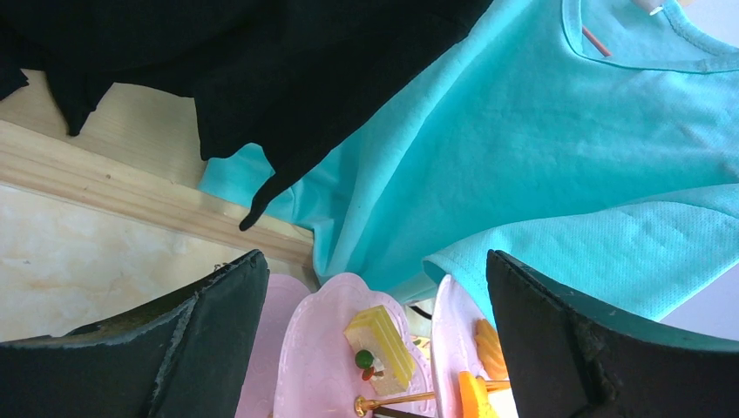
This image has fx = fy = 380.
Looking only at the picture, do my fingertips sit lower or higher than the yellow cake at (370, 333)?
higher

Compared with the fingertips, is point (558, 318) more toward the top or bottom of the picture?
bottom

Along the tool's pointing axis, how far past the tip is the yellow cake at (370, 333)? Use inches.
1.6

